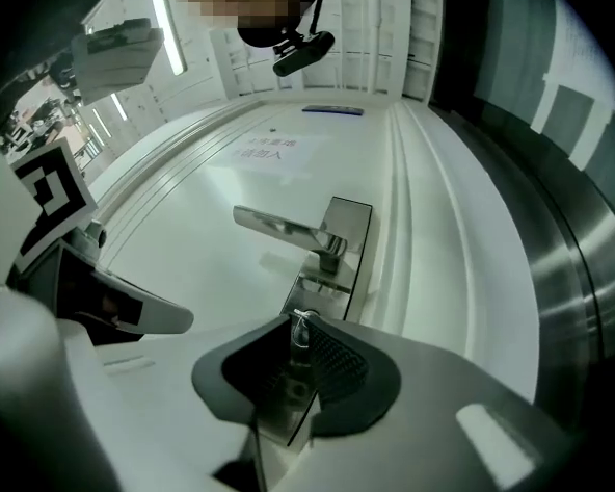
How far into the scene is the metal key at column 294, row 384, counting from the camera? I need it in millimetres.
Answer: 128
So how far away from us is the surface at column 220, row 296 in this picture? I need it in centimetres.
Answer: 18.6
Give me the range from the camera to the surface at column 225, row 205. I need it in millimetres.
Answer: 280
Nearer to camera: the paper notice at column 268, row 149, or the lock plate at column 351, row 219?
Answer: lock plate
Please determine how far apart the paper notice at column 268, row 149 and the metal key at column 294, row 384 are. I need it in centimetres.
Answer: 50.3
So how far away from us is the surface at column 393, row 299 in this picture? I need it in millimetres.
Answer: 141
